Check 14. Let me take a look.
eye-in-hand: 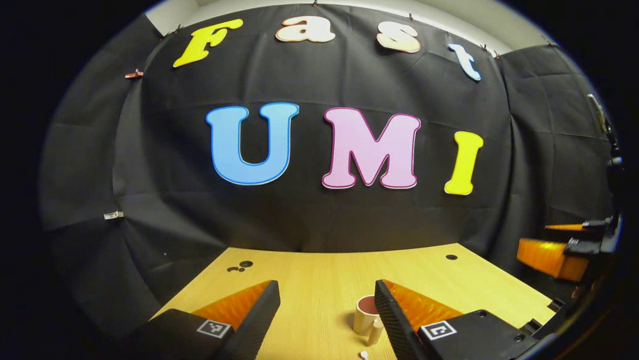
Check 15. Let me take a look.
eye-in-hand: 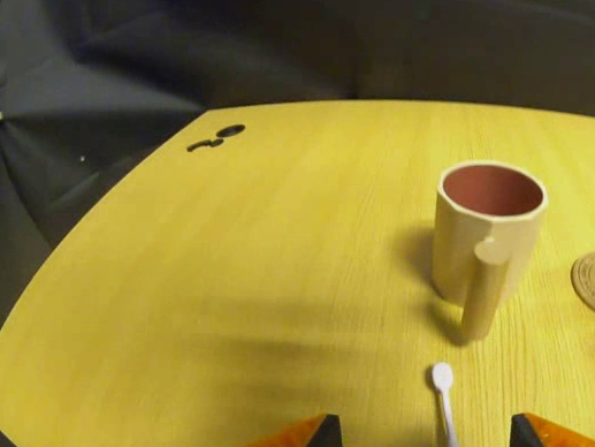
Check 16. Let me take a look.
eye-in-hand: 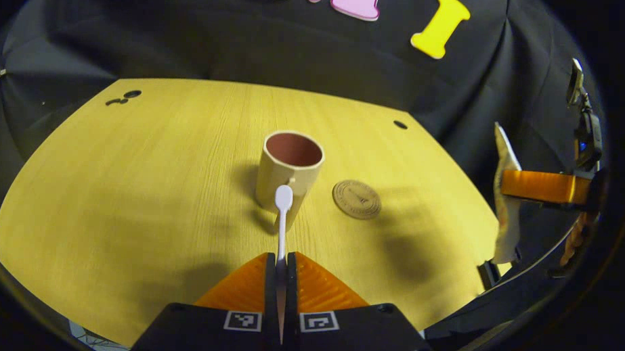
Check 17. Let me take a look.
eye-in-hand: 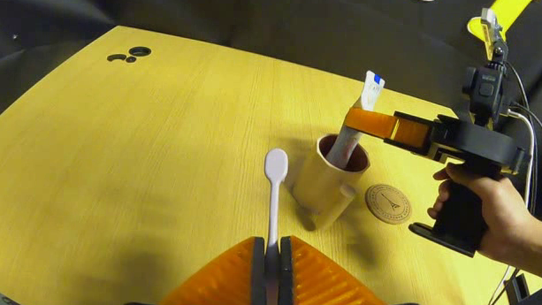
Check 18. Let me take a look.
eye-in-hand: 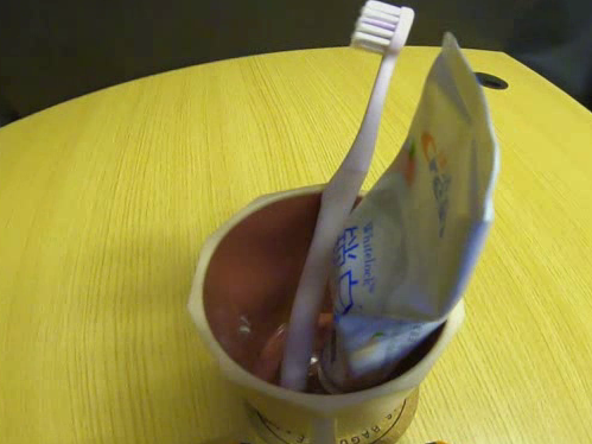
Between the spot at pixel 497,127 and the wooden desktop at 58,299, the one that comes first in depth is the wooden desktop at 58,299.
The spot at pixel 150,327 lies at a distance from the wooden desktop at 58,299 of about 3.2 inches.
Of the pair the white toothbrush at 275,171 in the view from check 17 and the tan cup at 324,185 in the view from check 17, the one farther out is the tan cup.
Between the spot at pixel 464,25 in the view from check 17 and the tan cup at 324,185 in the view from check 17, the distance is 25.1 inches.
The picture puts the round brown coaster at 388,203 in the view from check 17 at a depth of 17.5 inches.
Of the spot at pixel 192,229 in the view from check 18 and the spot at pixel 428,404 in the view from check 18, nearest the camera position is the spot at pixel 428,404 in the view from check 18.
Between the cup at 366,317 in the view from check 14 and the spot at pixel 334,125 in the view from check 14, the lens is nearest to the cup at 366,317 in the view from check 14.
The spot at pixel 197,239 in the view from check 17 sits 12.7 inches from the camera.
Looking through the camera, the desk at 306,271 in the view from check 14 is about 23.7 inches away.
